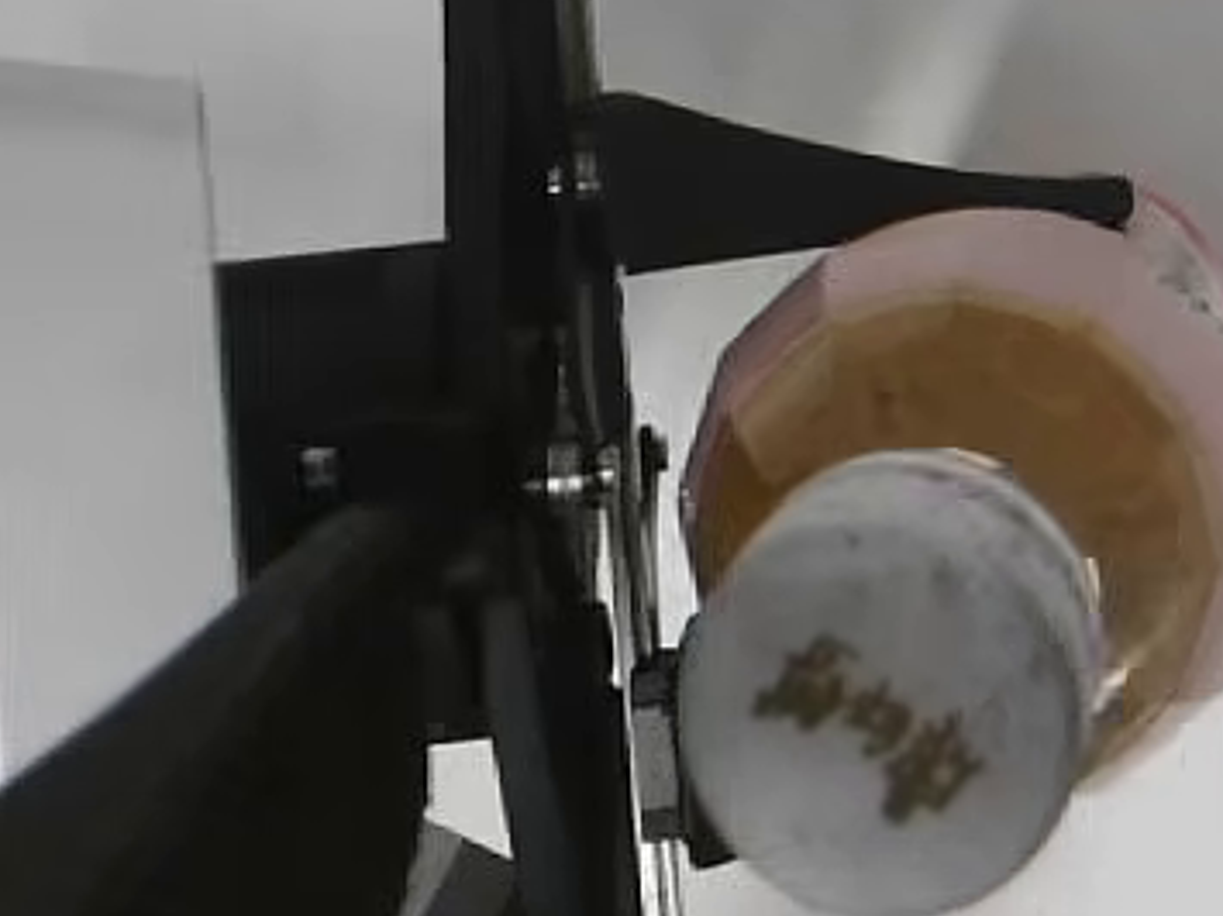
1. 0.013 m wide hole, the cap pass or not
No
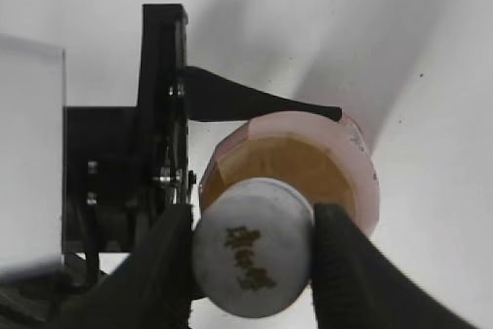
2. 0.037 m wide hole, the white cap pass or not
Yes
